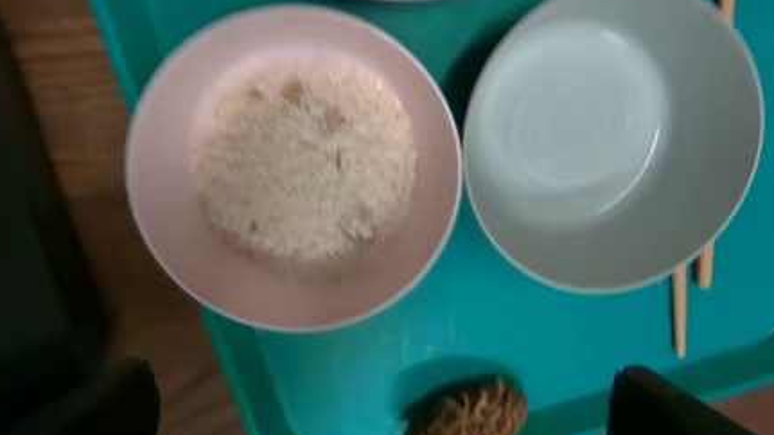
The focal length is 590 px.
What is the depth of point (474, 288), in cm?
27.9
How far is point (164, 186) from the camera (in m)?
0.23
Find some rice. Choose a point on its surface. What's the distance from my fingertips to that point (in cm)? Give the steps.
Where the fingertips would meet: pixel (380, 388), depth: about 9.5 cm
Rice: pixel (306, 146), depth: about 23.9 cm
Ahead = object depth - fingertip depth = 23.9 - 9.5 = 14.4 cm
Right of the fingertips: about -3.2 cm
Down from the fingertips: about -4.8 cm
Straight-line distance = sqrt(ahead^2 + right^2 + down^2) = sqrt(14.4^2 + (-3.2)^2 + (-4.8)^2) = 15.5 cm
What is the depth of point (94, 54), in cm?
24.2
